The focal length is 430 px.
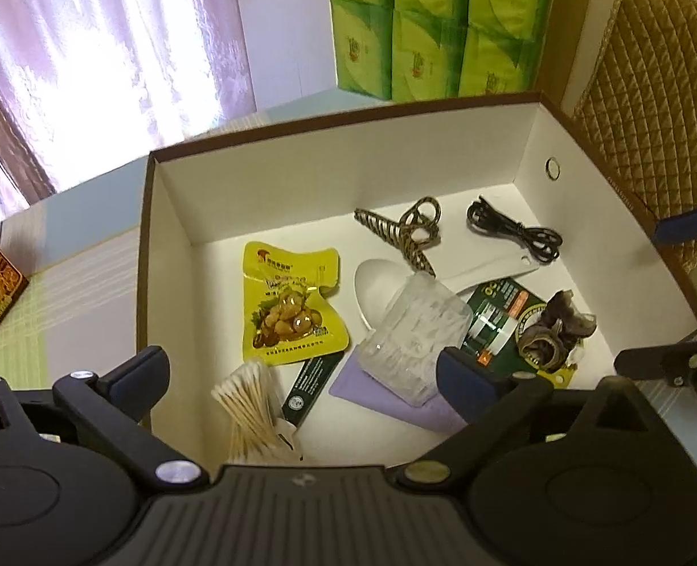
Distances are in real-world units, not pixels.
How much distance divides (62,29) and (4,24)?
0.186 meters

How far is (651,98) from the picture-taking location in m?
0.608

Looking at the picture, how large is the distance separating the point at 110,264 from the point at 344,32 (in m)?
0.382

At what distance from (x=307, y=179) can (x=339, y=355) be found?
0.148 meters

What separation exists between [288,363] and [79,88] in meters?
1.213

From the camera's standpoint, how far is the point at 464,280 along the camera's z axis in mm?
348

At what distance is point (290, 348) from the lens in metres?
0.318

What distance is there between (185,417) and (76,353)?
0.516 ft

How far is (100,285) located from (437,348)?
307 millimetres

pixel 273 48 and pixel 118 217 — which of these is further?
pixel 273 48

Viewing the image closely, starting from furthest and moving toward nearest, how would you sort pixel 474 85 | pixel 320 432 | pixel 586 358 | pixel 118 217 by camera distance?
pixel 474 85 → pixel 118 217 → pixel 586 358 → pixel 320 432

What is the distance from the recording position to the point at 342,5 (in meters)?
0.424

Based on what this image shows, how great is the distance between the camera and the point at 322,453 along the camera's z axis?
0.930ft

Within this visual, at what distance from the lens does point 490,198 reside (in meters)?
0.417

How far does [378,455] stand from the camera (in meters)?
0.283

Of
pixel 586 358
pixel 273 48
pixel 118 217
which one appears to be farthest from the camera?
pixel 273 48

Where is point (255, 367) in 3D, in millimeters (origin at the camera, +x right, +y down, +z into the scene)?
(-64, 60, 288)

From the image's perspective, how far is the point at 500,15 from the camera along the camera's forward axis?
35.6 cm

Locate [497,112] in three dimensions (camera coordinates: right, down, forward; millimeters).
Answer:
(135, -147, 339)

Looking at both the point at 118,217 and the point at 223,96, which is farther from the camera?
the point at 223,96

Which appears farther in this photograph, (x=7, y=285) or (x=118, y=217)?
(x=118, y=217)

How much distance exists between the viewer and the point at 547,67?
0.761 m

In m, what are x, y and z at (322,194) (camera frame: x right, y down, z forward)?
(-0.023, -0.078, 0.370)
